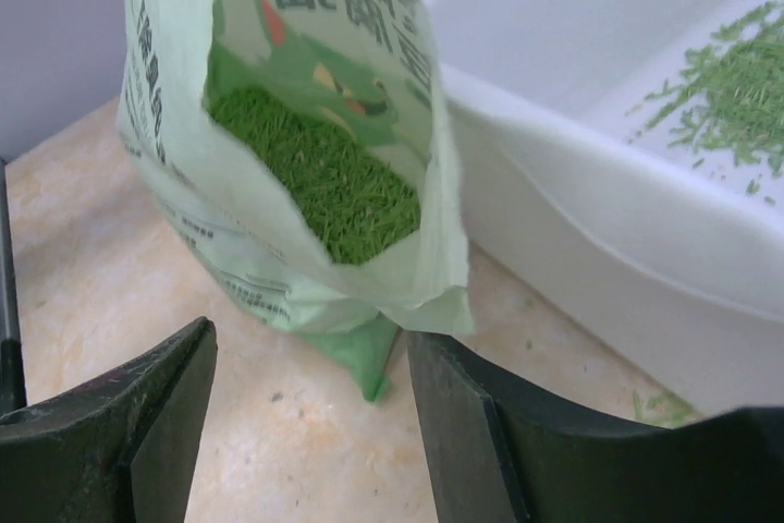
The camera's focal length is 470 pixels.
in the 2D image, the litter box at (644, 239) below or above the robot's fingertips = above
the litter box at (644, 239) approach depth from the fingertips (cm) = 1.9
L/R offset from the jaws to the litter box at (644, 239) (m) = right by 0.102
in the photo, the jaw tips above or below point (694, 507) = above
